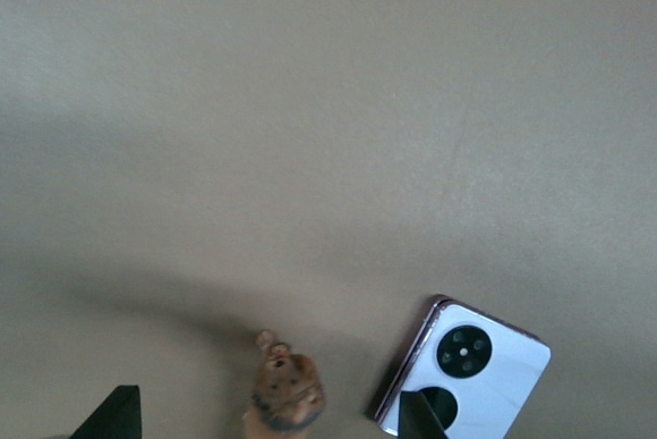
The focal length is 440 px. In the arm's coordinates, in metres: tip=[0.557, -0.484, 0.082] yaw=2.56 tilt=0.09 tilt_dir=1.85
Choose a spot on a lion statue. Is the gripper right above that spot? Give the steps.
Lion statue: pixel (284, 395)
Where the gripper would land: (269, 374)
Offset right in the picture ~ 0.007 m
Offset up in the picture ~ -0.006 m
Picture right, in the arm's axes = (cos(yaw), sin(yaw)) = (cos(2.56), sin(2.56)) = (-0.836, 0.549)
Picture up, in the arm's axes = (-sin(yaw), cos(yaw)) = (-0.549, -0.836)
Move = offset right * picture right + offset up * picture up = 0.007 * (-0.836, 0.549) + (-0.006) * (-0.549, -0.836) = (-0.003, 0.009) m
New position = tip + move = (0.557, -0.484) + (-0.003, 0.009) = (0.554, -0.475) m
Length of the move = sqrt((-0.003)**2 + 0.009**2) = 0.009 m
Lined up (within 0.02 m)? 0.009 < 0.02, so yes
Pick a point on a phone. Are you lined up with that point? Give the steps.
Phone: pixel (475, 371)
Where the gripper would land: (269, 374)
Offset right in the picture ~ 0.116 m
Offset up in the picture ~ -0.021 m
Picture right, in the arm's axes = (cos(yaw), sin(yaw)) = (cos(2.56), sin(2.56)) = (-0.836, 0.549)
Picture up, in the arm's axes = (-sin(yaw), cos(yaw)) = (-0.549, -0.836)
Move = offset right * picture right + offset up * picture up = 0.116 * (-0.836, 0.549) + (-0.021) * (-0.549, -0.836) = (-0.085, 0.081) m
New position = tip + move = (0.557, -0.484) + (-0.085, 0.081) = (0.472, -0.403) m
Length of the move = sqrt((-0.085)**2 + 0.081**2) = 0.117 m
Lined up (within 0.02 m)? 0.117 >= 0.02, so no
